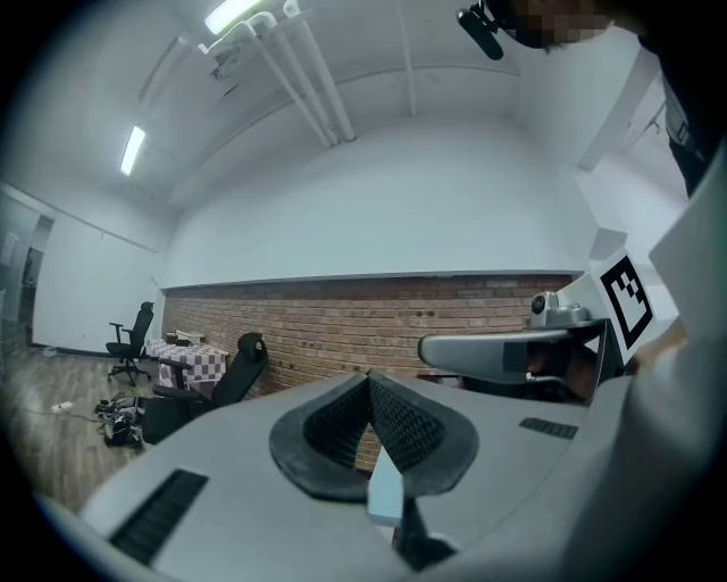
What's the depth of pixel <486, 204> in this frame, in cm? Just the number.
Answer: 88.2
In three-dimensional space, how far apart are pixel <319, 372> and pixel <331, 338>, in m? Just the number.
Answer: 0.257
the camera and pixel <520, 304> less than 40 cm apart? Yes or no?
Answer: No
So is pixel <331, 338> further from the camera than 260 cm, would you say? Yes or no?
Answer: No
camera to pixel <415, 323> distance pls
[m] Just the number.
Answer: 1.002
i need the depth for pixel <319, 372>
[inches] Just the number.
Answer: 43.1
